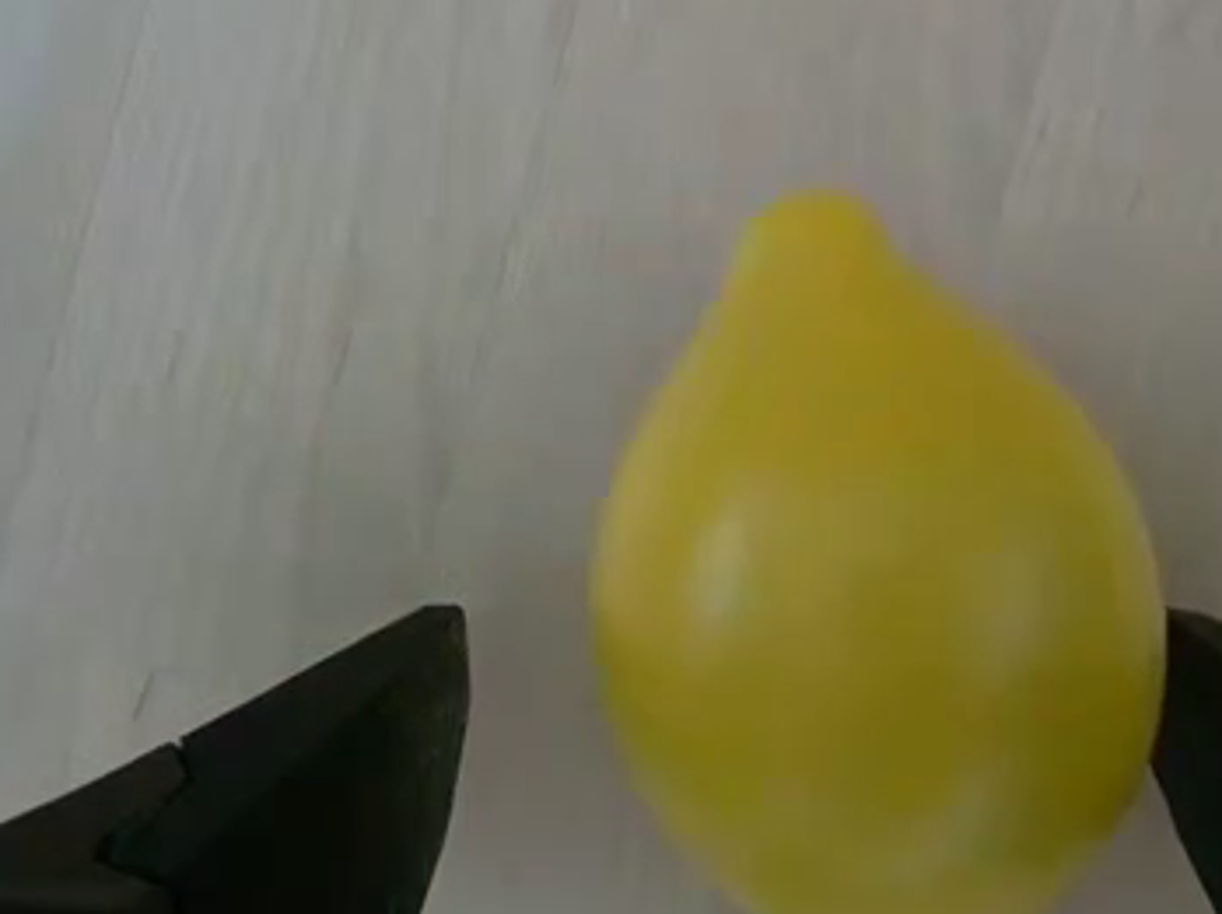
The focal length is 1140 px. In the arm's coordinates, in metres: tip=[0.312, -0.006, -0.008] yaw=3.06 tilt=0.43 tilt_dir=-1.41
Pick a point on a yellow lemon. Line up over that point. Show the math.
Yellow lemon: pixel (877, 614)
Where the gripper would land: (780, 664)
Offset right in the image ≈ 0.007 m
Offset up in the image ≈ 0.007 m
Image right, in the arm's axes = (cos(yaw), sin(yaw)) = (cos(3.06), sin(3.06)) = (-0.997, 0.082)
Image up, in the arm's axes = (-sin(yaw), cos(yaw)) = (-0.082, -0.997)
Move = offset right × image right + offset up × image up = 0.007 × (-0.997, 0.082) + 0.007 × (-0.082, -0.997) = (-0.008, -0.006) m
Target = tip + move = (0.312, -0.006) + (-0.008, -0.006) = (0.304, -0.012) m
Distance to move = √((-0.008)² + (-0.006)²) = 0.010 m
Already lined up (within 0.02 m)? 0.010 < 0.02, so yes
